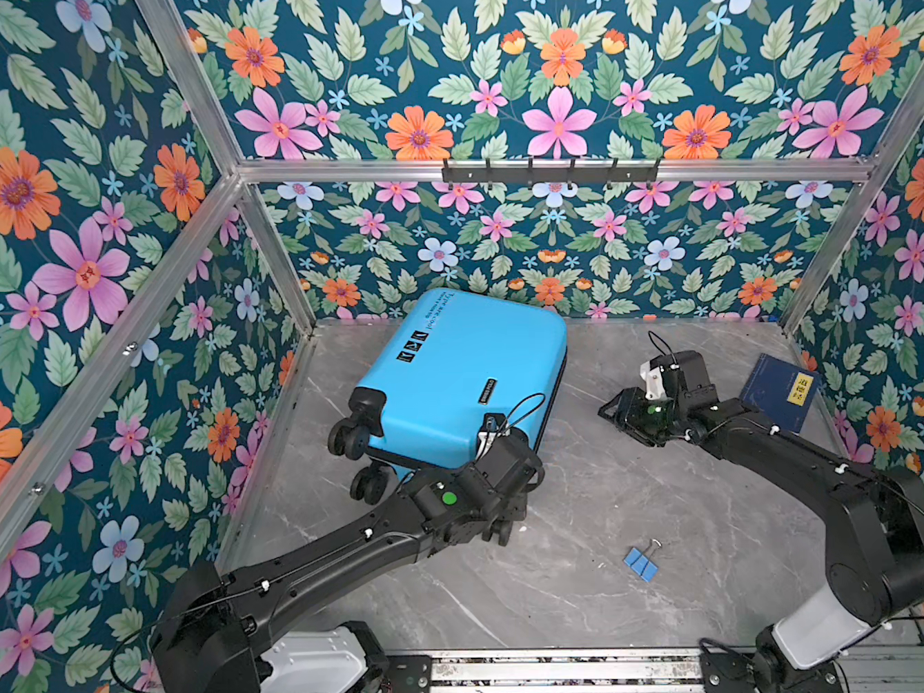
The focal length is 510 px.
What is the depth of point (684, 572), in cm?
86.2
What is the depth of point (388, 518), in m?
0.51
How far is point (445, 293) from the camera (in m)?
0.99
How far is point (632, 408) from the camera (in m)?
0.81
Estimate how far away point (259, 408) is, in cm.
107.5
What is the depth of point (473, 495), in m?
0.59
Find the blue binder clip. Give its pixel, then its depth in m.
(642, 563), 0.847 m
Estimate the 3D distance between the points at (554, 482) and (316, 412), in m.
0.52
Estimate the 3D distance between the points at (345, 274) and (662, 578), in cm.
90.7
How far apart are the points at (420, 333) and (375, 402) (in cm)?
16.6
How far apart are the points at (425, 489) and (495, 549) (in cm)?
38.4
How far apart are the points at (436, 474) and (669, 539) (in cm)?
51.9
